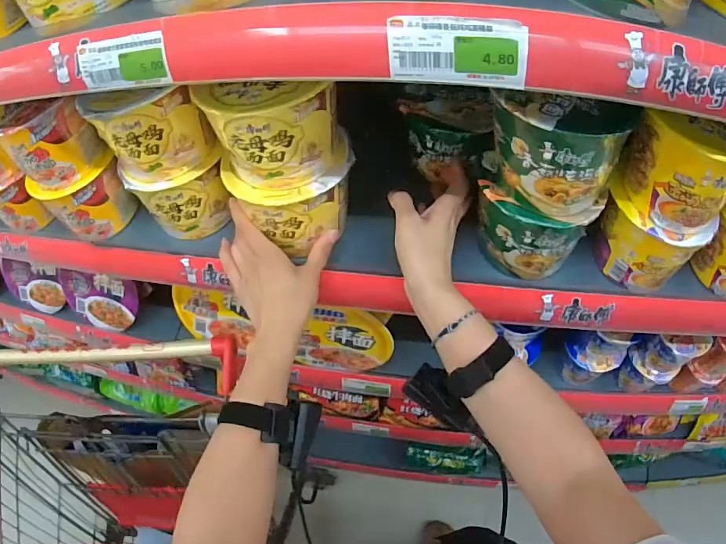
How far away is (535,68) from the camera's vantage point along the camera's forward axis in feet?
0.847

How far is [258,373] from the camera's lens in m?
0.420

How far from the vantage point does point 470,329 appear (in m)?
0.401

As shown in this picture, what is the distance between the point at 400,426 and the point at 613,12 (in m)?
0.866

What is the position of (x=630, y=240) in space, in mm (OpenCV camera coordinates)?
(262, -25, 416)

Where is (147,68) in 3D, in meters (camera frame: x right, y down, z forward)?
(-0.146, -0.142, 0.289)

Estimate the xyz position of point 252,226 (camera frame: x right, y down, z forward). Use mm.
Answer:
(-113, -46, 483)

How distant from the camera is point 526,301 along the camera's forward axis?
48.8 centimetres

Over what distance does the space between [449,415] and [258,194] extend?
0.271 metres

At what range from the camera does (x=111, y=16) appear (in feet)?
0.968

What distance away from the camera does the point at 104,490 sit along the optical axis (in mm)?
738

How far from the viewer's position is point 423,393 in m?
0.434

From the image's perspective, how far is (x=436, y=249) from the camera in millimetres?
430

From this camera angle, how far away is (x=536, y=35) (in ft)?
0.809
